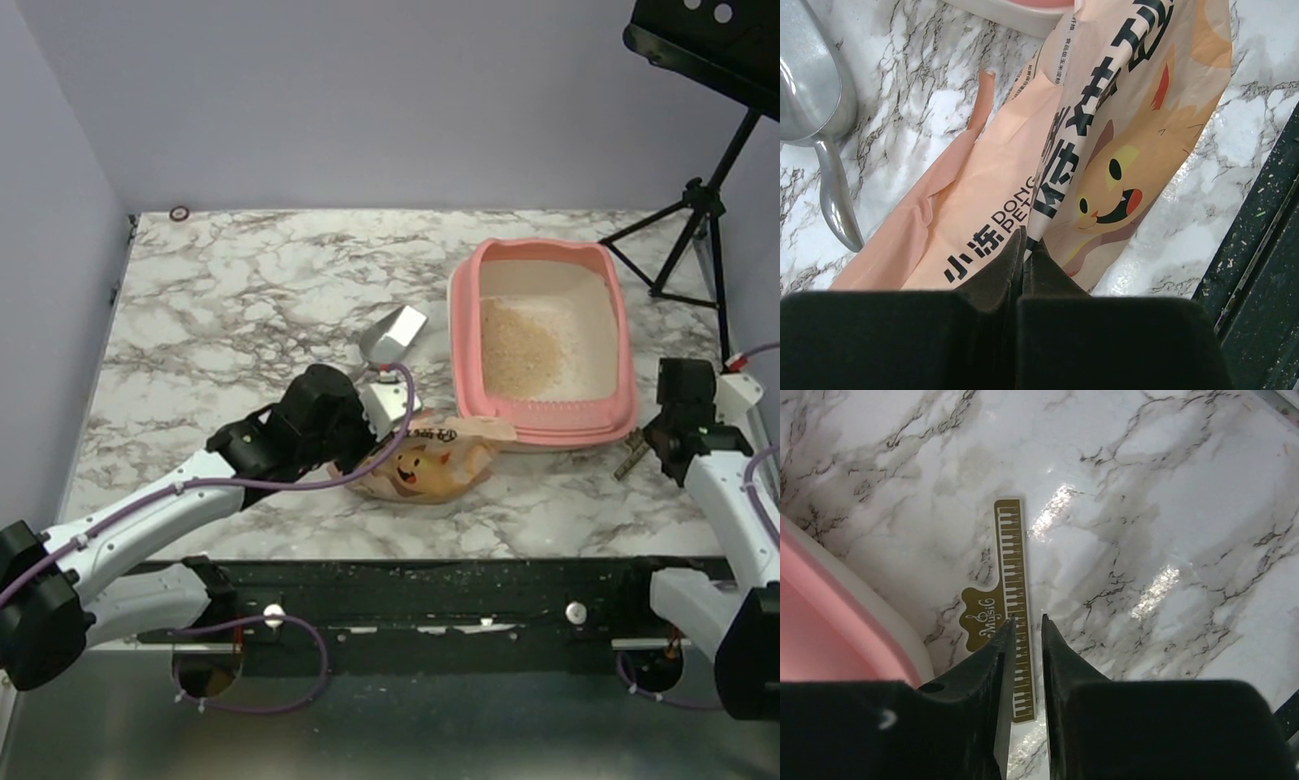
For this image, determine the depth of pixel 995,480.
~208 millimetres

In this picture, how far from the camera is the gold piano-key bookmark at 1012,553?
~202 millimetres

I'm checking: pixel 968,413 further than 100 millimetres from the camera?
yes

